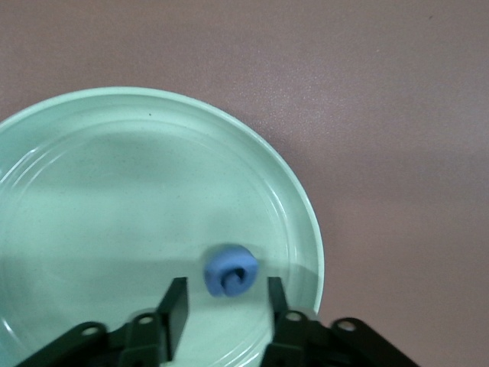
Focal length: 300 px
The gap from the gripper tips to the green plate at pixel (126, 183) is around 3.2 inches.
